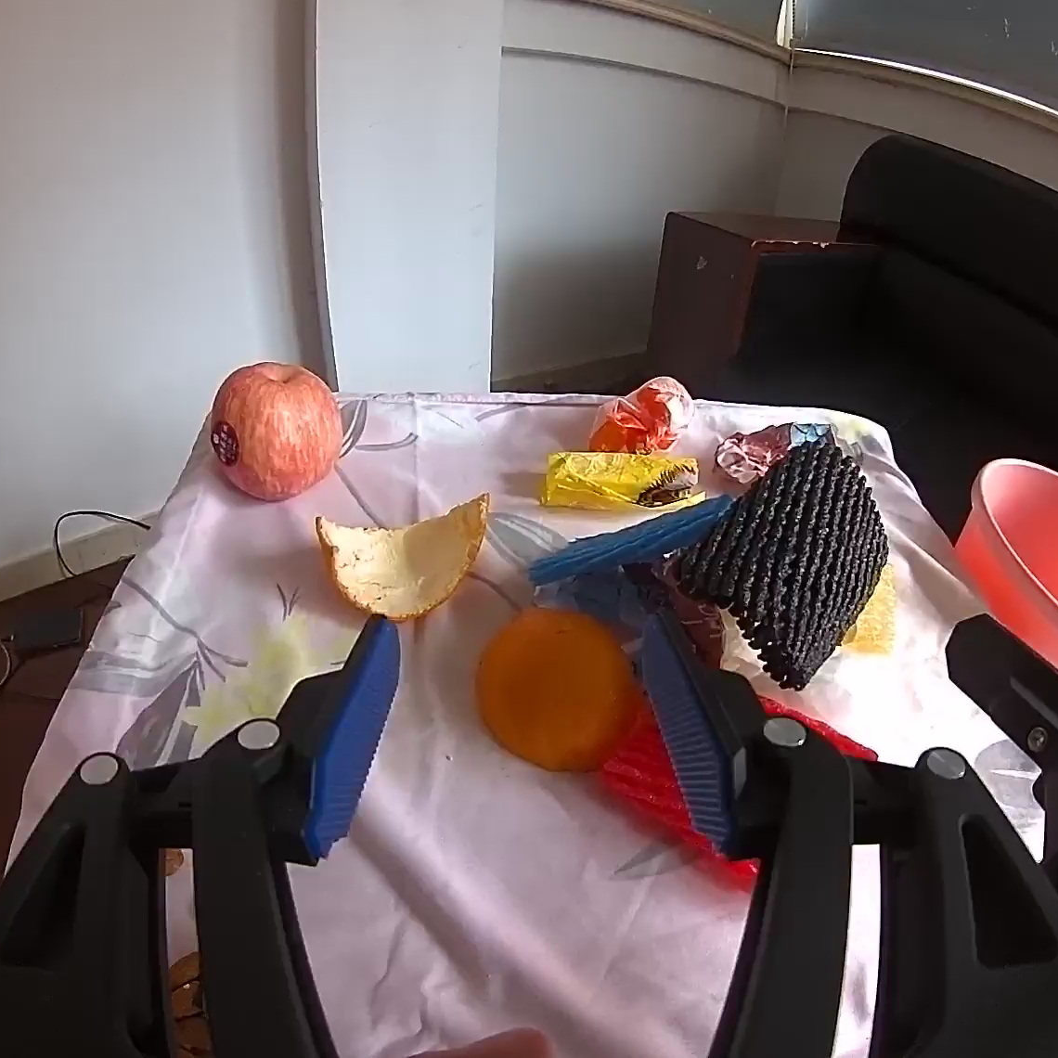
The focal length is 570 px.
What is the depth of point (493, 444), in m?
0.379
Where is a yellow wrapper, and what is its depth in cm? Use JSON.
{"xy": [582, 477], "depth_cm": 32.8}
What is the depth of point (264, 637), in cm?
24.7
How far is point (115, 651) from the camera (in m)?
0.216
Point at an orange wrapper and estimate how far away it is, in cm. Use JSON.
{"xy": [644, 423], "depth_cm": 34.3}
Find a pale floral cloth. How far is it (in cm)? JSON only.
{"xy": [489, 892], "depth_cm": 16.3}
